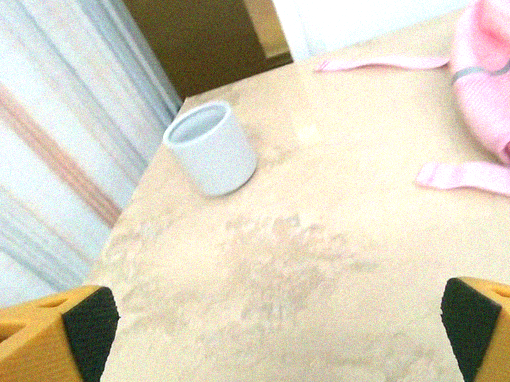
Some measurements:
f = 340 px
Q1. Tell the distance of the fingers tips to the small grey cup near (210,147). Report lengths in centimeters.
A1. 22.7 cm

